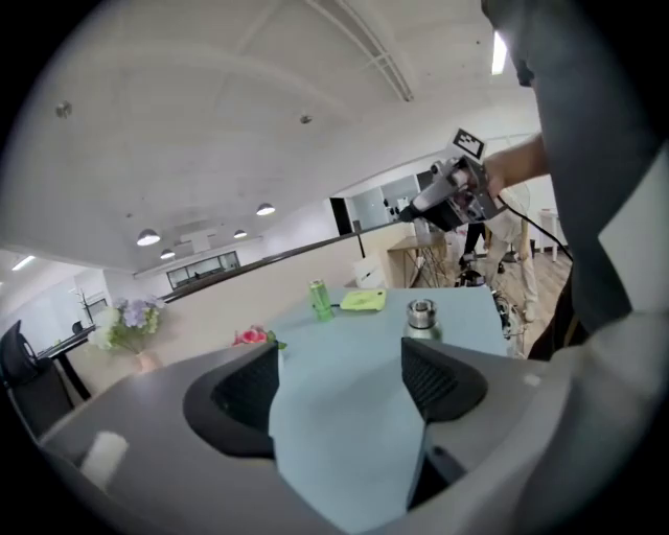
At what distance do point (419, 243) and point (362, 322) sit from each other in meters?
1.562

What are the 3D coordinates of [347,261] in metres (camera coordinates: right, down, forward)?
(0.091, -0.033, 1.183)

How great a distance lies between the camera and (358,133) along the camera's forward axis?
9.780 ft

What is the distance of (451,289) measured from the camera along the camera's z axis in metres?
0.494

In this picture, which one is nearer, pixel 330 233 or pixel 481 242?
pixel 481 242

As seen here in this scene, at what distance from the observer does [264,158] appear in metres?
3.369

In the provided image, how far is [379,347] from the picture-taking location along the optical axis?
35.5cm

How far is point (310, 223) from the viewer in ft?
16.568

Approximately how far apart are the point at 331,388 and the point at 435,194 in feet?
1.290

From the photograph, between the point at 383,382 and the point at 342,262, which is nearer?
the point at 383,382

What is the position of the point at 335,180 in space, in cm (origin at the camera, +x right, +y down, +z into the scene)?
(-1.3, -224.5, 380.4)

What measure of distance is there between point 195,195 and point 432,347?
18.334 ft

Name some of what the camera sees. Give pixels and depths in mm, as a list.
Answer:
- cup (420, 320): 236 mm

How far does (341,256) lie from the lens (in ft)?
3.716

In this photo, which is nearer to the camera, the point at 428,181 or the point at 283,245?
the point at 428,181

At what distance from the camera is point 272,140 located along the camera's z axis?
2.860 m

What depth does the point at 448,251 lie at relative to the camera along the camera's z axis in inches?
129.27

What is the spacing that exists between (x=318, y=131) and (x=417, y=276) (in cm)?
385.7
